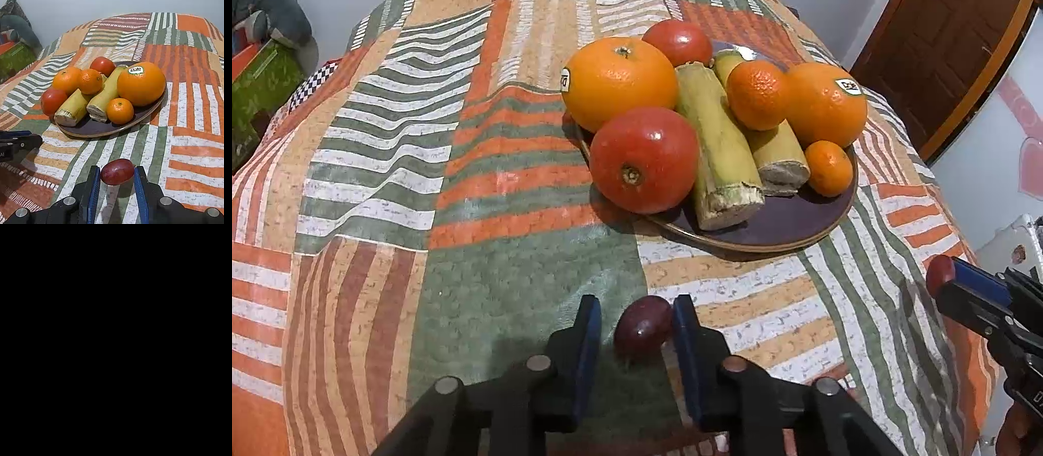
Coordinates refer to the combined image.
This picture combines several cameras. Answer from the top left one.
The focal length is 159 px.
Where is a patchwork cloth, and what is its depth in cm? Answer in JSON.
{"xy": [210, 122], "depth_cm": 18.1}
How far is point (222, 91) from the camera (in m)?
0.211
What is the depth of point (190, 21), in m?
0.428
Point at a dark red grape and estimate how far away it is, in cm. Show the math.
Position in the image: (117, 171)
Edges: (113, 160), (121, 184)
Span in the image = sqrt((121 - 113)^2 + (184 - 160)^2) = 25 px
Real span ≈ 1.9 cm
Depth = focal length * real span / span in the image = 159 * 1.9 / 25 = 12.1 cm
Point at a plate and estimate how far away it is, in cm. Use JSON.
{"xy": [94, 130], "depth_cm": 21.7}
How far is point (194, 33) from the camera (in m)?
0.371
